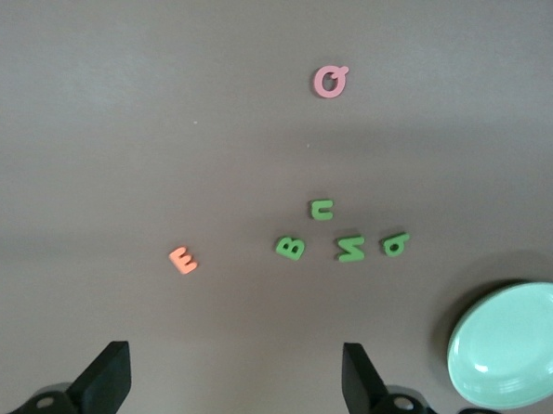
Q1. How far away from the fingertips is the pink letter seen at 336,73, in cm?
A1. 32.1

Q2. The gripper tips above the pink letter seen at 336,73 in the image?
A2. no

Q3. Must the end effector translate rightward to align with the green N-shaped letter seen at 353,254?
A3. yes

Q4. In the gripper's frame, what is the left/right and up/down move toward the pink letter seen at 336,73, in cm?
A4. right by 9.2; up by 20.3

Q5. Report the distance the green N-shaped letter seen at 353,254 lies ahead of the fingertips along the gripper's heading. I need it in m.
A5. 0.280

